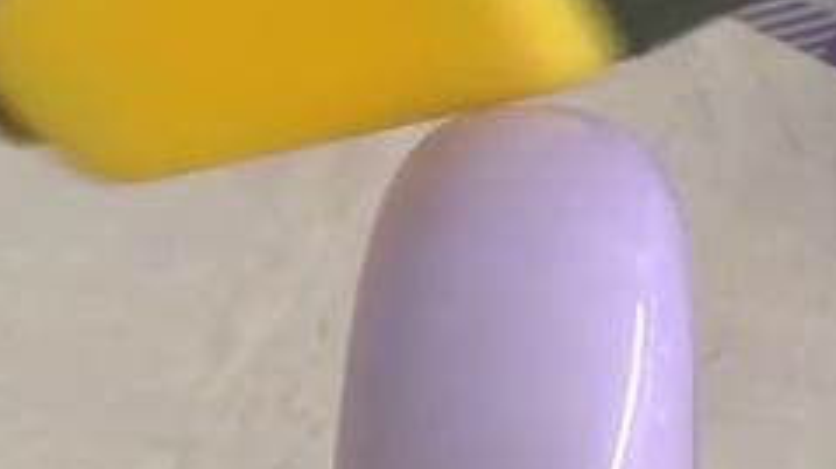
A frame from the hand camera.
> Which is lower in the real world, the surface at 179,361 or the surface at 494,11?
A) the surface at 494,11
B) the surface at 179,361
B)
